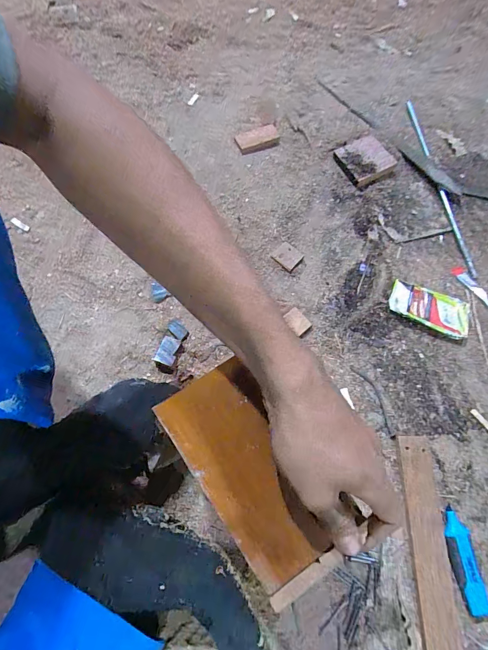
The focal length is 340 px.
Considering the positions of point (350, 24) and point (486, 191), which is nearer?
point (486, 191)

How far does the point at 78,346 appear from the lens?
1.551 ft

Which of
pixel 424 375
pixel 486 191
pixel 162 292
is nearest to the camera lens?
pixel 424 375

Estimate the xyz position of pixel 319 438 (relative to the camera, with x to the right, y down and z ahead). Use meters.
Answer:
(0.045, 0.068, 0.203)

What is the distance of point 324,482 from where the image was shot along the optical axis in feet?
0.668

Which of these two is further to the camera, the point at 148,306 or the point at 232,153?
the point at 232,153

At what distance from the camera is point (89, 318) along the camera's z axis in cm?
49.0

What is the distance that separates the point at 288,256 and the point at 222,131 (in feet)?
1.025

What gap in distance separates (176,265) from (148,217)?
3.3cm

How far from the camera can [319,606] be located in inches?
14.13

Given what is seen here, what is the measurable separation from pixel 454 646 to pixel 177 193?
19.76 inches

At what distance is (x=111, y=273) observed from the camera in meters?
0.514

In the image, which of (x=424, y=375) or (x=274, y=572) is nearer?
(x=274, y=572)

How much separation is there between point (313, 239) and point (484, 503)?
16.42 inches

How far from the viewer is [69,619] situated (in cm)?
27.5

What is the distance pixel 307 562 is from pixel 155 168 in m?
0.282

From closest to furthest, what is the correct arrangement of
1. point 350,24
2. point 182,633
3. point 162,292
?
point 182,633 < point 162,292 < point 350,24

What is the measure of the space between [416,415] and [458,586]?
180mm

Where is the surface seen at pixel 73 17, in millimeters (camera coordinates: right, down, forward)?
(-460, -826, 916)

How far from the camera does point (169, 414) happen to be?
0.810ft

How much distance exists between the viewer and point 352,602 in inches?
14.15

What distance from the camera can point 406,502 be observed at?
1.274 ft

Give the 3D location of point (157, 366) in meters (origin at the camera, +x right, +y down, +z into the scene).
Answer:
(-0.118, 0.056, 0.459)
